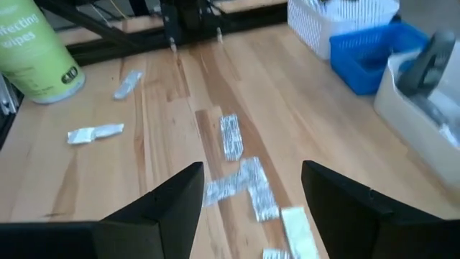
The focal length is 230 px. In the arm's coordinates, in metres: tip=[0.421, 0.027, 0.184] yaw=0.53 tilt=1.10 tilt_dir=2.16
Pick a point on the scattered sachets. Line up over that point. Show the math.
Scattered sachets: at (240, 179)
Where the gripper would land: below the image
Error right in the image ≈ -0.023 m
Error up in the image ≈ 0.101 m
Image right, in the arm's axes = (cos(yaw), sin(yaw)) = (cos(0.53), sin(0.53)) = (0.863, 0.506)
Image up, in the arm's axes = (-sin(yaw), cos(yaw)) = (-0.506, 0.863)
Move = error right · image right + error up · image up = -0.023 · (0.863, 0.506) + 0.101 · (-0.506, 0.863) = (-0.071, 0.076) m
Goal = tip + move = (0.421, 0.027) + (-0.071, 0.076) = (0.350, 0.103) m
Length of the move = √((-0.071)² + 0.076²) = 0.104 m
Already lined up (within 0.02 m)? 0.104 ≥ 0.02, so no
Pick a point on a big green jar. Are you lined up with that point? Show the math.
Big green jar: at (39, 53)
Where the gripper would land: below the image
Error right in the image ≈ -0.338 m
Error up in the image ≈ 0.284 m
Image right, in the arm's axes = (cos(yaw), sin(yaw)) = (cos(0.53), sin(0.53)) = (0.863, 0.506)
Image up, in the arm's axes = (-sin(yaw), cos(yaw)) = (-0.506, 0.863)
Move = error right · image right + error up · image up = -0.338 · (0.863, 0.506) + 0.284 · (-0.506, 0.863) = (-0.435, 0.074) m
Goal = tip + move = (0.421, 0.027) + (-0.435, 0.074) = (-0.014, 0.101) m
Length of the move = √((-0.435)² + 0.074²) = 0.441 m
Lined up (within 0.02 m)? 0.441 ≥ 0.02, so no
